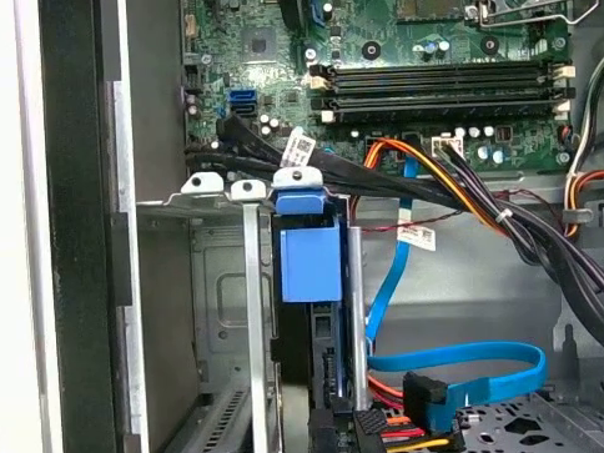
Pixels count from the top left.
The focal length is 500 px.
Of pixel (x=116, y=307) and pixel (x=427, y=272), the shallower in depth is pixel (x=116, y=307).
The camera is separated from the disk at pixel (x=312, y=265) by eighteen centimetres.
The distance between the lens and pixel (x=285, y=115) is thirty-two centimetres.
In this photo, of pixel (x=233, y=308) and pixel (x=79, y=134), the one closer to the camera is pixel (x=79, y=134).
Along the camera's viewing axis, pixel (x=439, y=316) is thirty-three centimetres out.
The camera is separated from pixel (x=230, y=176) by thirty-one centimetres.
